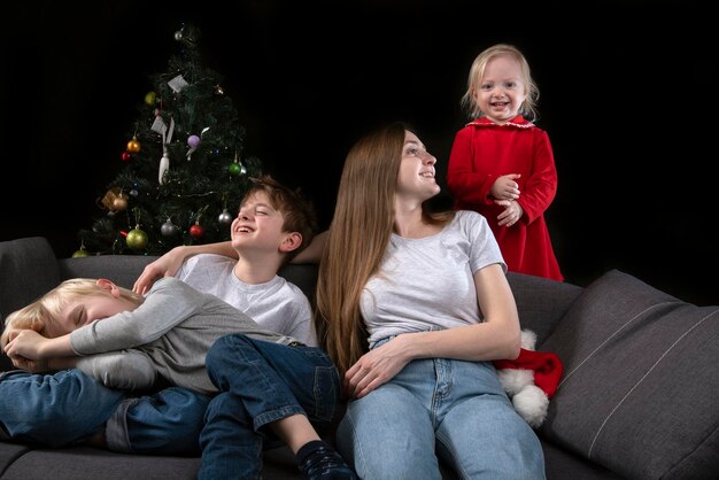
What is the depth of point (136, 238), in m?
3.518
